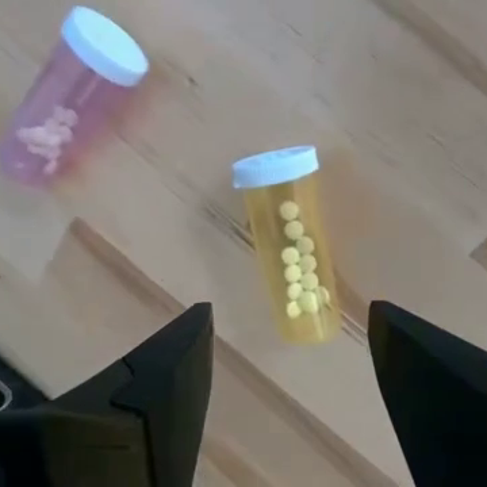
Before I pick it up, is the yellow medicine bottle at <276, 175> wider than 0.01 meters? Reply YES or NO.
YES
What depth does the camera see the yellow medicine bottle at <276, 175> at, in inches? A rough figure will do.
The yellow medicine bottle at <276, 175> has a depth from the camera of 5 inches.
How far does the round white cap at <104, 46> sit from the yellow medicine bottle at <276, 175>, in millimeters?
The segment joining the yellow medicine bottle at <276, 175> and the round white cap at <104, 46> has a length of 66 millimeters.
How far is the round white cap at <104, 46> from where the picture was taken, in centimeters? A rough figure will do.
The z-distance from the camera to the round white cap at <104, 46> is 13 centimeters.
